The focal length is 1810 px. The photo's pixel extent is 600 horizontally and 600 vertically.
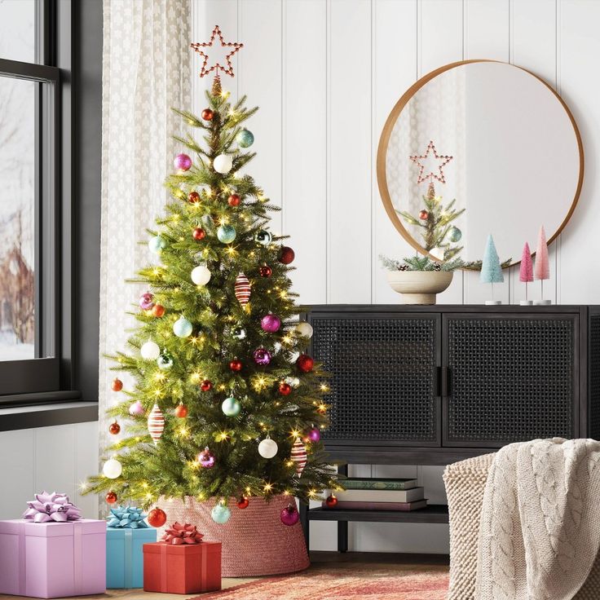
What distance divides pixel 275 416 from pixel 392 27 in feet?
6.30

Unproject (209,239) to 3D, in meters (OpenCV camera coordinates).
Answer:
(-0.29, -0.20, 5.85)

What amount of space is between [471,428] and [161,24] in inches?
78.2

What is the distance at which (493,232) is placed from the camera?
22.2 feet

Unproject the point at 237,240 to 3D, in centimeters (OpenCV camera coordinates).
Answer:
(-20, -19, 591)

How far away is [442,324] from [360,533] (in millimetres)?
1220

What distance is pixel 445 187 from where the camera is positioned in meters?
6.86

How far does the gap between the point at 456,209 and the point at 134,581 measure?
6.54ft

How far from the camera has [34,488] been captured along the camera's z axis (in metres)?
6.27

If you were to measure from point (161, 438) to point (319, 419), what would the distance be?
0.57m

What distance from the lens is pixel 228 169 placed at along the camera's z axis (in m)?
5.86

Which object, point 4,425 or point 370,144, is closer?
point 4,425

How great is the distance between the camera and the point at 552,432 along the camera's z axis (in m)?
6.02

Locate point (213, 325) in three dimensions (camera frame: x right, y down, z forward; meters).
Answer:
(-0.28, 0.08, 5.80)

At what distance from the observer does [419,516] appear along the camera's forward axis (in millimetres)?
6297

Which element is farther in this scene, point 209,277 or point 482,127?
point 482,127

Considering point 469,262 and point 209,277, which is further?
point 469,262

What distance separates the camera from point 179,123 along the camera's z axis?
274 inches

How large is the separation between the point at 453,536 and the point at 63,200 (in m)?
3.26

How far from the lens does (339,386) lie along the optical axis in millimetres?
6334

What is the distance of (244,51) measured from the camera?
7.37 metres
